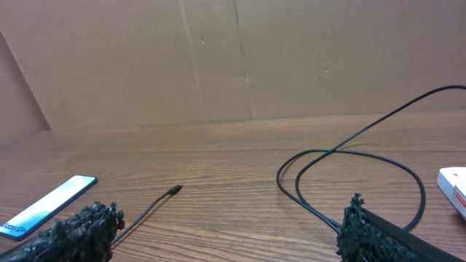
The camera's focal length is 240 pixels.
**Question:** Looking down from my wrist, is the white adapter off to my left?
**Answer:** no

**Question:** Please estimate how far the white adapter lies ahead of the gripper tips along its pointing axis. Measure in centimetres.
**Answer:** 18.7 cm

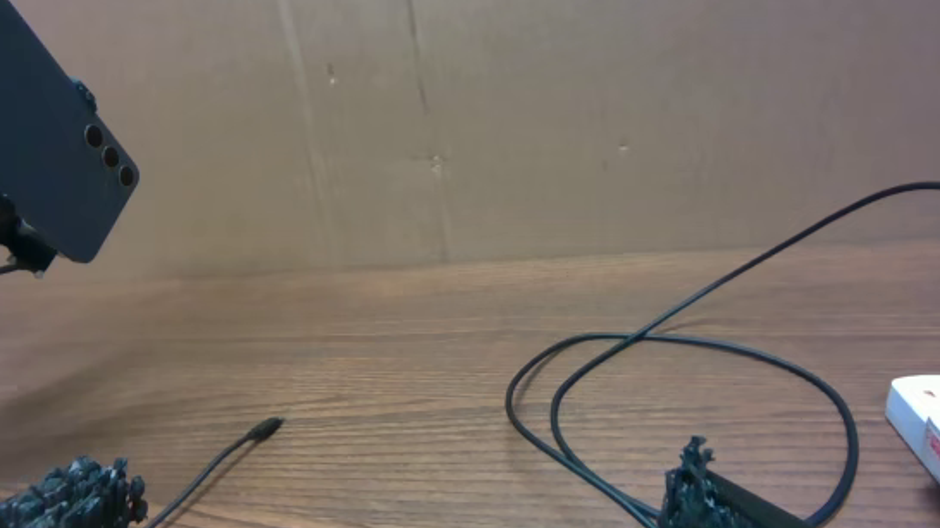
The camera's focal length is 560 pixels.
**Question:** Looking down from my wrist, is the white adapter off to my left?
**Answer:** no

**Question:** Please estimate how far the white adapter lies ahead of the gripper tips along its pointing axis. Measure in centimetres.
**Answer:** 18.6 cm

